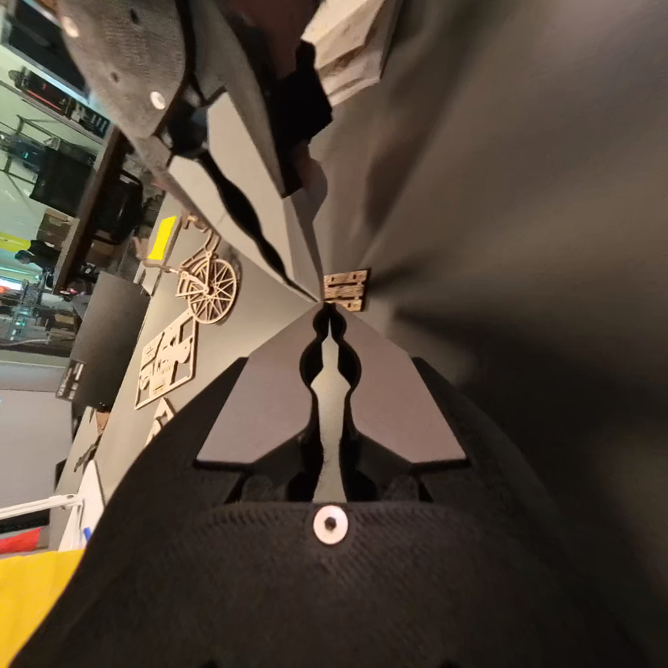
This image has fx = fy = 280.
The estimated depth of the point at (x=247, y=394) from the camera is 82 mm.
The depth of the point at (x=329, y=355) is 175 mm.
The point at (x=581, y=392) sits 95 mm from the camera.
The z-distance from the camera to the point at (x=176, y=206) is 480 mm.
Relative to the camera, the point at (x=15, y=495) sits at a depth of 2780 mm.
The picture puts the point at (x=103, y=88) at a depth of 124 mm.
